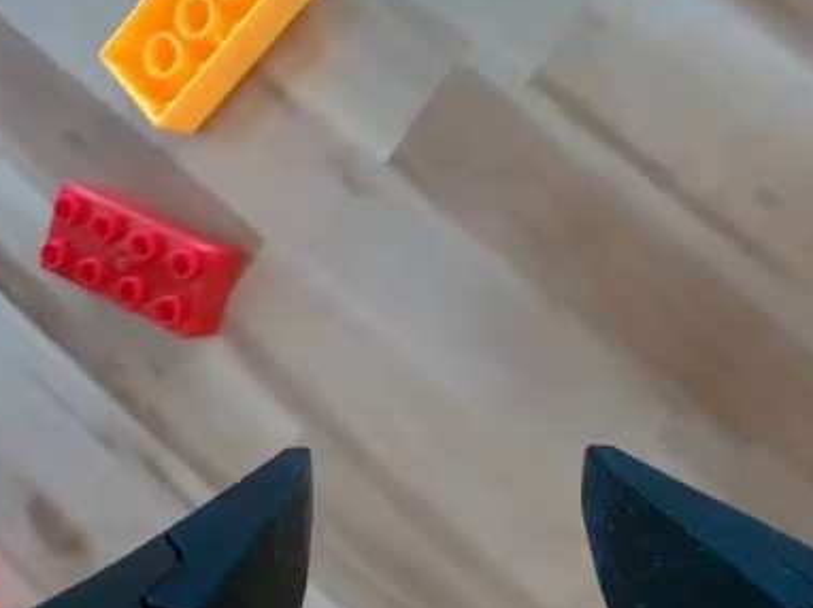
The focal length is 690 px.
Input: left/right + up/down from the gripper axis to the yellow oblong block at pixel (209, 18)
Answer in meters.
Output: 0.065 m left, 0.079 m up.
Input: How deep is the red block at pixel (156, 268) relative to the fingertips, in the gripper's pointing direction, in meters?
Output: Approx. 0.127 m.
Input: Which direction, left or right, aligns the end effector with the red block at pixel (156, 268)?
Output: Left.
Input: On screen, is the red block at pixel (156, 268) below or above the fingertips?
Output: Above.
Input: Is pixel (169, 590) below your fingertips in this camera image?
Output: Yes.
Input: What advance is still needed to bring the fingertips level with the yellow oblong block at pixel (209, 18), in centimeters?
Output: Approx. 13.3 cm.
